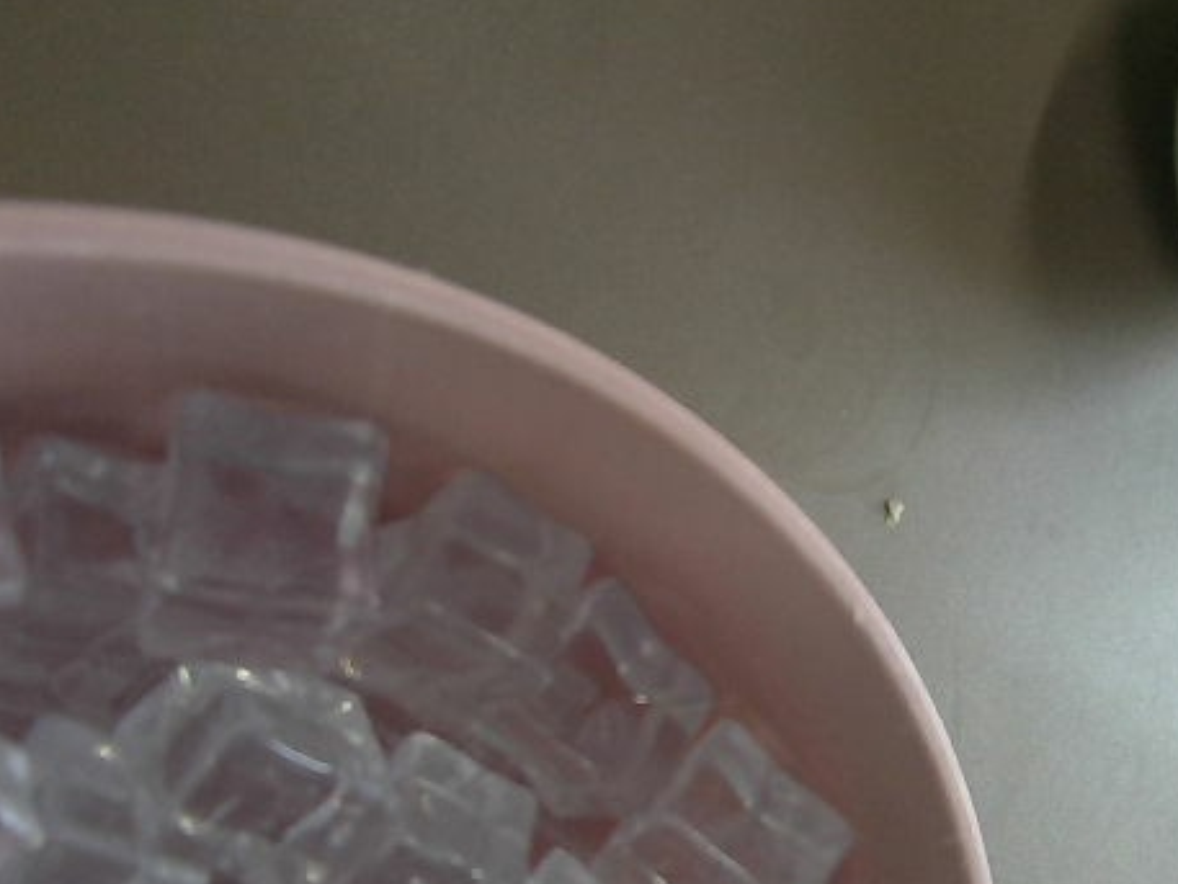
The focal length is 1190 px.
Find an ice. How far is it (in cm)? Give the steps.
Location: (261, 550)
Edge pixels: (152, 522), (371, 538)
Size in the image = sqrt((371 - 152)**2 + (538 - 522)**2) = 220 px
Real size ~ 2.3 cm
Depth = focal length * real size / size in the image = 1190 * 2.3 / 220 = 12.4 cm
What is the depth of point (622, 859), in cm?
15.6
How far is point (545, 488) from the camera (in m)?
0.14
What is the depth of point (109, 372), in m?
0.12
